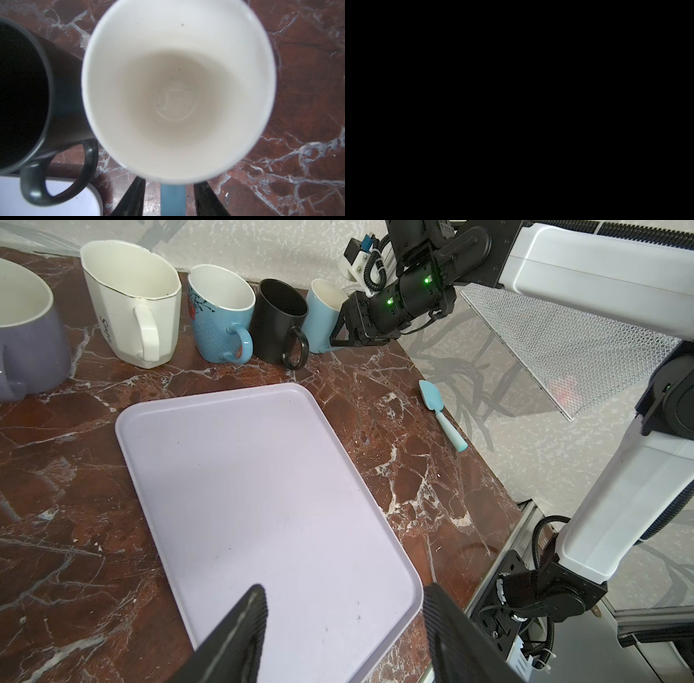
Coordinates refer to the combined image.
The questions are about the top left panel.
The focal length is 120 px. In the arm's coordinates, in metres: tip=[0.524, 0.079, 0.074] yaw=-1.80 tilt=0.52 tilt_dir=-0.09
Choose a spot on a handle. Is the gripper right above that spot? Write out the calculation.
Handle: pixel (172, 200)
Going straight down, the gripper lands at: (166, 178)
Gap right in the picture ≈ 0.005 m
Gap up in the picture ≈ 0.003 m
Picture right, in the arm's axes = (cos(yaw), sin(yaw)) = (cos(-1.80), sin(-1.80)) = (-0.227, -0.974)
Picture up, in the arm's axes = (-sin(yaw), cos(yaw)) = (0.974, -0.227)
Move = gap right · picture right + gap up · picture up = 0.005 · (-0.227, -0.974) + 0.003 · (0.974, -0.227) = (0.002, -0.006) m
Goal = tip + move = (0.524, 0.079) + (0.002, -0.006) = (0.526, 0.073) m
Distance to move = √(0.002² + (-0.006)²) = 0.006 m
Lined up (within 0.02 m)? 0.006 < 0.02, so yes
